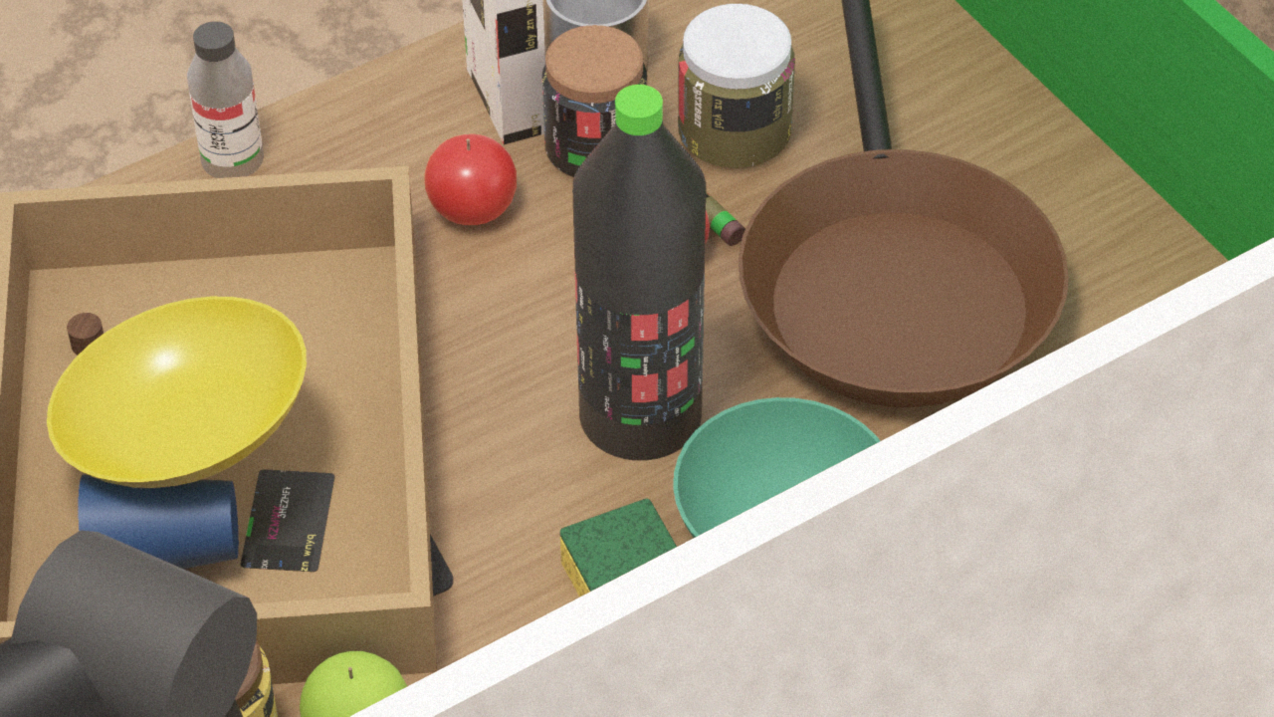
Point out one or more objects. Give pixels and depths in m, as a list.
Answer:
- bowl (177,391): 2.040 m
- pan (900,263): 2.186 m

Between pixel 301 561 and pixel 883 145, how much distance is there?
55.1cm

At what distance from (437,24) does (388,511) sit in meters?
1.470

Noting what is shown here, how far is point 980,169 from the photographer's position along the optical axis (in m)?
2.192

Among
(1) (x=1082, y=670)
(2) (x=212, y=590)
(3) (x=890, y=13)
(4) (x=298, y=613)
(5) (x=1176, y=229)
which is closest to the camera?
(2) (x=212, y=590)

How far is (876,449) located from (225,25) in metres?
0.911

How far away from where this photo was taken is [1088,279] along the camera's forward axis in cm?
218.1

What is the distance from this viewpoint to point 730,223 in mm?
2195

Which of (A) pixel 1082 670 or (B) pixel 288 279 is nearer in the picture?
(A) pixel 1082 670

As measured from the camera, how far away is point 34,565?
2.008 meters

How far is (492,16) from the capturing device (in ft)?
7.173

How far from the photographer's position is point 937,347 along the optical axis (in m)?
2.132

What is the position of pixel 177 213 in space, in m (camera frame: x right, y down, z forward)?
(-0.338, -0.107, 2.155)

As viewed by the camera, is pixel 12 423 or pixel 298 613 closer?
pixel 298 613

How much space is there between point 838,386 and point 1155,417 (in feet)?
1.872

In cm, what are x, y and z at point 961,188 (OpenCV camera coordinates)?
(24.5, -12.8, 220.2)

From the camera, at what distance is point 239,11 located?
3435mm

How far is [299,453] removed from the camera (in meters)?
2.071
